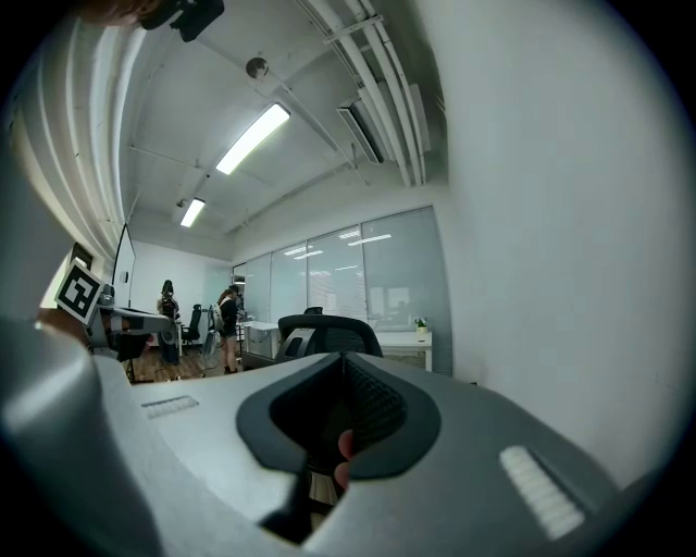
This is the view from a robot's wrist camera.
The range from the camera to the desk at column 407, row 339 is 5.0 ft.
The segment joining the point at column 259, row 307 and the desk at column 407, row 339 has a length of 10.3 ft.
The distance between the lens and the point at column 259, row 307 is 11.0 ft.
